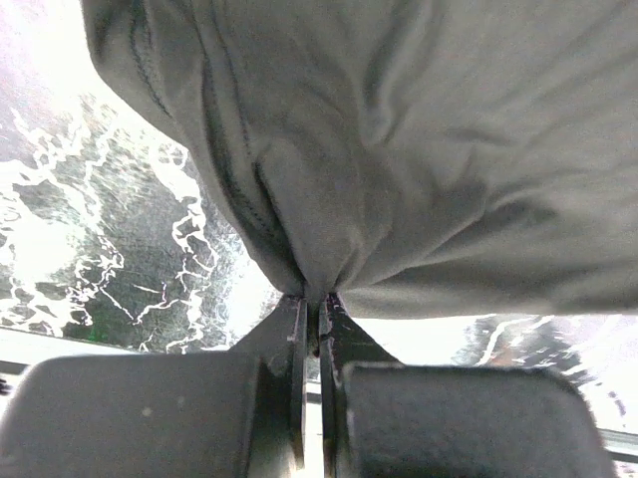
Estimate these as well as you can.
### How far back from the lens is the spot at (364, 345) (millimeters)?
79 mm

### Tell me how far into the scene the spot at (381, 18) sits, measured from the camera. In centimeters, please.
14.4 cm

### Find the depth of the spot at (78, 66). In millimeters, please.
156 mm

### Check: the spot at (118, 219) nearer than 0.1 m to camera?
no

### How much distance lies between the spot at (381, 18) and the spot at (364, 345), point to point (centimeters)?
12.4 cm

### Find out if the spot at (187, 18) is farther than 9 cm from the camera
yes

